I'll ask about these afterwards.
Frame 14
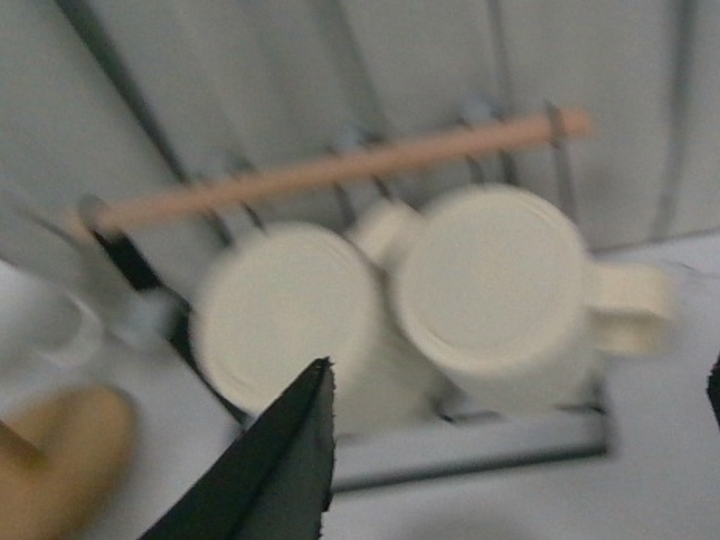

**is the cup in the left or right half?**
Right

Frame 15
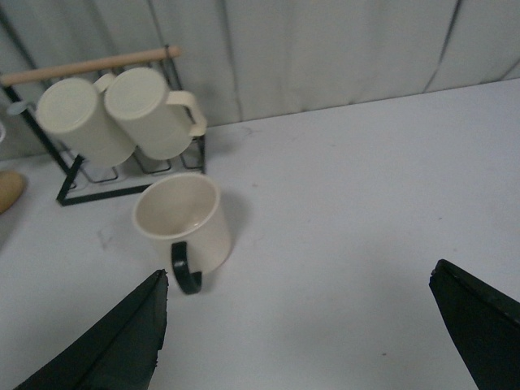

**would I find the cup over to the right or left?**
Left

